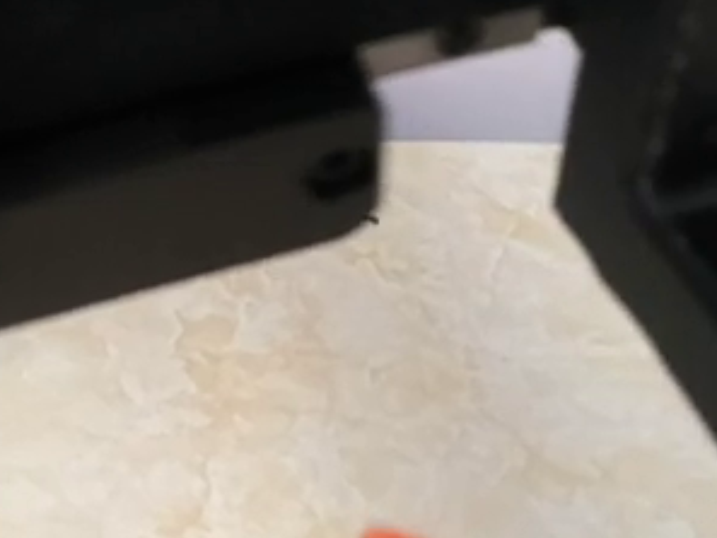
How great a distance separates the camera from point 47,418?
490 mm

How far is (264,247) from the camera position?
0.127 metres

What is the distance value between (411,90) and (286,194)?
0.645 m

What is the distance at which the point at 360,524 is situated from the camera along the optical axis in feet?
1.511

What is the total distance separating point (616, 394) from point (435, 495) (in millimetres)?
113

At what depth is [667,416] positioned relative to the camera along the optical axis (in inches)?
21.07

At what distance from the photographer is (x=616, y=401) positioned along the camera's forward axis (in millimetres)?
540

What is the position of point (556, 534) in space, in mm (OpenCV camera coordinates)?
(77, 101, 467)

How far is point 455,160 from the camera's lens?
713 millimetres

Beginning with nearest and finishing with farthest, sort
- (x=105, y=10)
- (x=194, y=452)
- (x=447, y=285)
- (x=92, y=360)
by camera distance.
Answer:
(x=105, y=10)
(x=194, y=452)
(x=92, y=360)
(x=447, y=285)

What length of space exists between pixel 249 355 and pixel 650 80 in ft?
1.461

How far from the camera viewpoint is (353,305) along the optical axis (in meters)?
0.582

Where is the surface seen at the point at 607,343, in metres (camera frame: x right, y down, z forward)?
(0.116, 0.034, 0.576)

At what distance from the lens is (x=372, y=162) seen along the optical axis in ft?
0.400

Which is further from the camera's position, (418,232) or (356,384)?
(418,232)

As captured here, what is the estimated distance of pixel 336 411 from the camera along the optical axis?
1.686 ft

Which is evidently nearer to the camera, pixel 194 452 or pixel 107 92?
pixel 107 92

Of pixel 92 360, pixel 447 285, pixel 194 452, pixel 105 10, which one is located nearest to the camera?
pixel 105 10

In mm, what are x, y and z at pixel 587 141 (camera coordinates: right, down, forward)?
(22, -12, 121)

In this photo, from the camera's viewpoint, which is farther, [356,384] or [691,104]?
[356,384]

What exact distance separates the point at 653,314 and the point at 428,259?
20.02 inches

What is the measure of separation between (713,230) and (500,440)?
0.407 metres

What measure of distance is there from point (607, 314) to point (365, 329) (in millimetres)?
121
